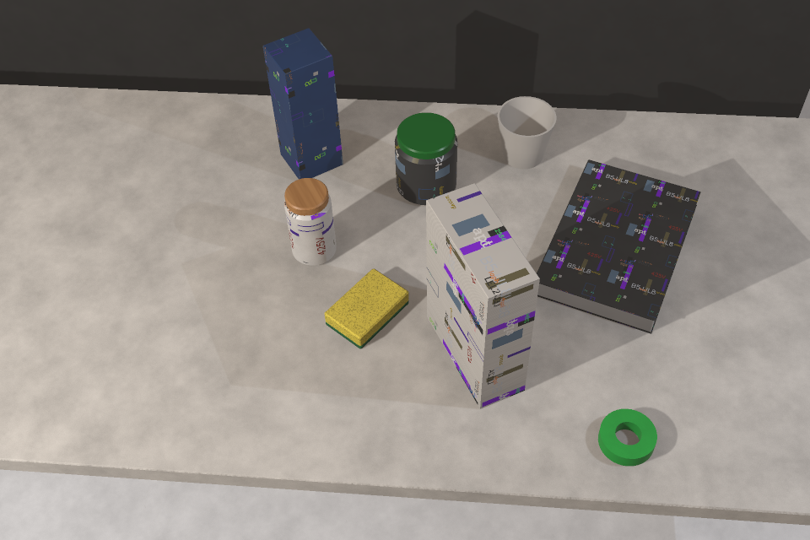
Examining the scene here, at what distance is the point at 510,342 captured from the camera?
1.197m

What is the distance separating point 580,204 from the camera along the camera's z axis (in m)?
1.460

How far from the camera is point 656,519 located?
185.1cm

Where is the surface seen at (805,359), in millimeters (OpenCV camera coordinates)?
(520, 117, 1327)

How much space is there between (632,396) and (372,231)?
0.437 metres

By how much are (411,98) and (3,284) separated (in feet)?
2.659

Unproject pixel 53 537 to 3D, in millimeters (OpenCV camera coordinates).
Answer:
(-637, 486, 1854)

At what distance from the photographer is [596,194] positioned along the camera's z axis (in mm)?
1472

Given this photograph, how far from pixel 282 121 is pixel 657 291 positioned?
22.95 inches

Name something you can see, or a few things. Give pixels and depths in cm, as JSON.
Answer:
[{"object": "box", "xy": [479, 294], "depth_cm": 112.8}, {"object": "jar", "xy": [310, 221], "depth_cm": 135.9}]

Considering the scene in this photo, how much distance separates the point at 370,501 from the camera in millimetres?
1884

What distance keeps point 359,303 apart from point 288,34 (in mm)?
648

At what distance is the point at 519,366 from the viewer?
1.252 meters

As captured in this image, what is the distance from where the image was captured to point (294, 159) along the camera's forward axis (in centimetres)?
151.2

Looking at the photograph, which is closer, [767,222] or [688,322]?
[688,322]

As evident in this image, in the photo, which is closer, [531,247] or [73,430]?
[73,430]

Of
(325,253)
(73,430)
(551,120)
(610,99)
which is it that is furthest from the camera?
(610,99)

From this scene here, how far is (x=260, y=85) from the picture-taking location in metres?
1.901
